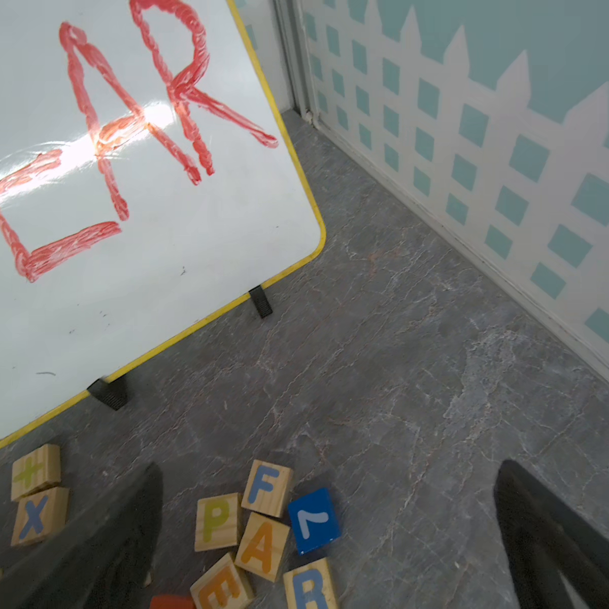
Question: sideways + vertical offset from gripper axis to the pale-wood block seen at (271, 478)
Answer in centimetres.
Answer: To center the pale-wood block seen at (271, 478) on the tool axis, the gripper moves 4.5cm to the left and 14.0cm down.

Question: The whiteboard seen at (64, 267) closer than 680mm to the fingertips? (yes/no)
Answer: Yes.

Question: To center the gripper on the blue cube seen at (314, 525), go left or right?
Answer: Pretty sure it's left.

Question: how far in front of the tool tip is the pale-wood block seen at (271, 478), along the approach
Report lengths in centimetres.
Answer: The pale-wood block seen at (271, 478) is 10.8cm ahead.

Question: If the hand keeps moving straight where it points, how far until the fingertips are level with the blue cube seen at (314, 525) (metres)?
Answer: 0.082m.

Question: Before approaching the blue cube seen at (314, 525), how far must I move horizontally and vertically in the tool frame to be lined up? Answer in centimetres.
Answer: To line the gripper up with the blue cube seen at (314, 525) in its own frame, it should move 1.1cm to the left and 15.0cm down.

